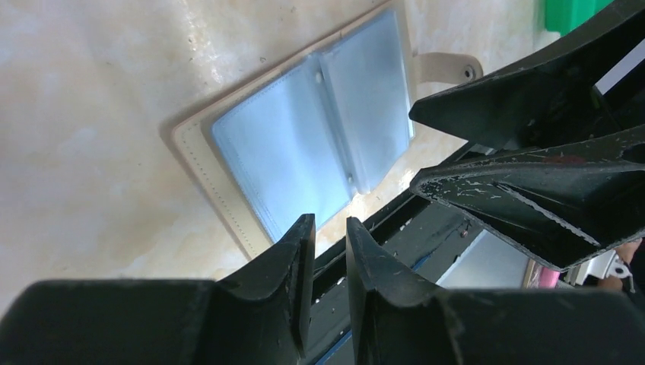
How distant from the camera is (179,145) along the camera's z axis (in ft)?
0.464

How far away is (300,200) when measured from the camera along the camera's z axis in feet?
0.626

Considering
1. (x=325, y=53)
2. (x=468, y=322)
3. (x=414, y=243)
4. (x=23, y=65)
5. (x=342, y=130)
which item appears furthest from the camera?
(x=414, y=243)

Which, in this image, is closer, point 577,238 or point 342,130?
point 577,238

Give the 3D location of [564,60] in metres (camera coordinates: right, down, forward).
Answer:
(0.114, -0.059, 0.156)

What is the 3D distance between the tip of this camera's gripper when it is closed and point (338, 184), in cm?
6.1

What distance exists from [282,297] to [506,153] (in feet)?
0.357

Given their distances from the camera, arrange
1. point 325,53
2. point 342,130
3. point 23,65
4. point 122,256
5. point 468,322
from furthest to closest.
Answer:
point 342,130 → point 325,53 → point 122,256 → point 23,65 → point 468,322

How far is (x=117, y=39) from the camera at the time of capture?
11.5 centimetres

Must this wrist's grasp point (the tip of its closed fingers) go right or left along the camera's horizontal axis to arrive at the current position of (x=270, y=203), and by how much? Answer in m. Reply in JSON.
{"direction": "left", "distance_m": 0.031}

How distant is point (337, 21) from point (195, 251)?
14.1 cm

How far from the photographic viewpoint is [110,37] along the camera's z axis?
4.48 inches

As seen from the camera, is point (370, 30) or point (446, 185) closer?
point (446, 185)

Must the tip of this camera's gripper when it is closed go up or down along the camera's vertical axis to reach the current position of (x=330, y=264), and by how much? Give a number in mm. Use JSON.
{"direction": "down", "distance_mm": 43}

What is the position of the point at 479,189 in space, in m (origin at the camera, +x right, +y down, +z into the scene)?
(0.067, 0.003, 0.144)

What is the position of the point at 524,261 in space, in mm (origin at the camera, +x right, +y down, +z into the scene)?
(390, 156, 646)

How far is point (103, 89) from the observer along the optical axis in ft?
0.385

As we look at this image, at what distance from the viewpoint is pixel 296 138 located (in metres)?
0.174

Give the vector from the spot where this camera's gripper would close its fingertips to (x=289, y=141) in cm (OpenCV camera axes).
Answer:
(-2.0, -4.1, 2.2)

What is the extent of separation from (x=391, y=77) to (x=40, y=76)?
175 mm

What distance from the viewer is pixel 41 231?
0.118 meters

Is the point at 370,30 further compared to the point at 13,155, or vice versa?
the point at 370,30

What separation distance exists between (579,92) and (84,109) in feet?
0.731

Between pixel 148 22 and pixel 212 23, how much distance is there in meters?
0.025

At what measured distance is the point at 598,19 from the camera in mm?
154

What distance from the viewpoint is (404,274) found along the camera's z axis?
0.268 ft

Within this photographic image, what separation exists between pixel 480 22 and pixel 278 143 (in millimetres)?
217
